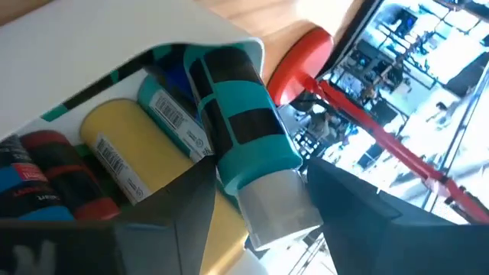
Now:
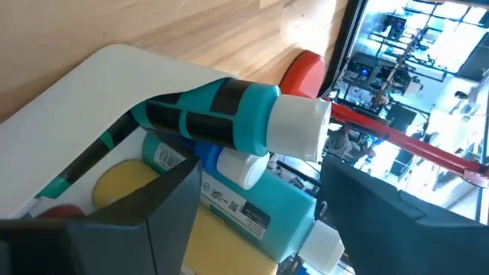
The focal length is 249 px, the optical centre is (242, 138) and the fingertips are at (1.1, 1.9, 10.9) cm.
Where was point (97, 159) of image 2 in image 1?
[98, 91]
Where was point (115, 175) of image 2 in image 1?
[108, 112]
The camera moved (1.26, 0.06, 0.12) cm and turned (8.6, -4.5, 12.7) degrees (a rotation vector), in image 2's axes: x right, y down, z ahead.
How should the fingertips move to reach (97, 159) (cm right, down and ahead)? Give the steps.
In image 1: (98, 91)
Lens distortion: small
Corrected for the turn = (98, 91) rotated by (-8.6, 4.5, -12.7) degrees = (121, 159)
Shift in x = 121 - 97 = 24 px
Pixels from centre = 121 - 242 = -121 px
Depth = (focal length · move right - pixels from centre · move ahead) / shift = (249 · 1.26 - (-121) · 0.12) / 24 = (313.74 - (-14.52)) / 24 = 328.26 / 24 = 13.7 cm
Right of the camera = (x - centre x) · depth / focal length = (97 - 242) · 13.7 / 249 = -8.0 cm
Down from the camera = (y - centre y) · depth / focal length = (159 - 138) · 13.7 / 249 = 1.2 cm
Offset = (right, down, depth) - fingertips = (-8.0, 1.2, 13.7) - (1.1, 1.9, 10.9) = (-9.1, -0.7, 2.8) cm
Would closing now pinch that exact spot? no
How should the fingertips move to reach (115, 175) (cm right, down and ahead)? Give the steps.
In image 1: (108, 112)
Lens distortion: small
Corrected for the turn = (108, 112) rotated by (-8.6, 4.5, -12.7) degrees = (133, 176)
Shift in x = 133 - 115 = 18 px
Pixels from centre = 133 - 242 = -109 px
Depth = (focal length · move right - pixels from centre · move ahead) / shift = (249 · 1.26 - (-109) · 0.12) / 18 = (313.74 - (-13.08)) / 18 = 326.82 / 18 = 18.2 cm
Right of the camera = (x - centre x) · depth / focal length = (115 - 242) · 18.2 / 249 = -9.3 cm
Down from the camera = (y - centre y) · depth / focal length = (175 - 138) · 18.2 / 249 = 2.7 cm
Offset = (right, down, depth) - fingertips = (-9.3, 2.7, 18.2) - (1.1, 1.9, 10.9) = (-10.4, 0.8, 7.3) cm
Would closing now pinch that exact spot? no
